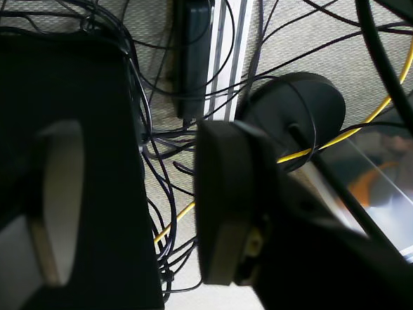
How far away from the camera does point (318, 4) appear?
0.68m

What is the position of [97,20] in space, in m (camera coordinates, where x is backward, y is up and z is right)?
(-0.586, 0.210, -0.172)

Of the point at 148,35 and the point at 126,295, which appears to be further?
the point at 148,35

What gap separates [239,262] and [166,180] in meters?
0.65

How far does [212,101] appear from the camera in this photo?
692 millimetres

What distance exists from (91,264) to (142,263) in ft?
0.12

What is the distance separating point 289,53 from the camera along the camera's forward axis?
0.72m

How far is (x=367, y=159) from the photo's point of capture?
792mm

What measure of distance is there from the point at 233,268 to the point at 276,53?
0.66m

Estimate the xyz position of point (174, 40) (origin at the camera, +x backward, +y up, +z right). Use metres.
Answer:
(-0.619, 0.183, -0.054)

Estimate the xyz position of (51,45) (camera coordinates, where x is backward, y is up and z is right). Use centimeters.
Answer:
(-53.7, 16.1, -22.7)

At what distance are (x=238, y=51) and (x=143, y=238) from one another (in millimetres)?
444

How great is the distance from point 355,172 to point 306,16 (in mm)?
297

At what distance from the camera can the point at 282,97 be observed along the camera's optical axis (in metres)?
0.76

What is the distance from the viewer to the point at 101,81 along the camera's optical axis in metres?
0.47

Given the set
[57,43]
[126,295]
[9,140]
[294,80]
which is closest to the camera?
[126,295]

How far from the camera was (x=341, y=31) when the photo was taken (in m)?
0.72

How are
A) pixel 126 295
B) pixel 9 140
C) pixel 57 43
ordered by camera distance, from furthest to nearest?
pixel 57 43
pixel 9 140
pixel 126 295

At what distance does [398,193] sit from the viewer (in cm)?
72.0

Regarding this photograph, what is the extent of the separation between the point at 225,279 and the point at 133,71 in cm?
56.0

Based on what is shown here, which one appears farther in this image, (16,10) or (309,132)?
(309,132)

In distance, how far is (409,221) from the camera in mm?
670

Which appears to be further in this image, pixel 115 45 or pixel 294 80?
pixel 294 80
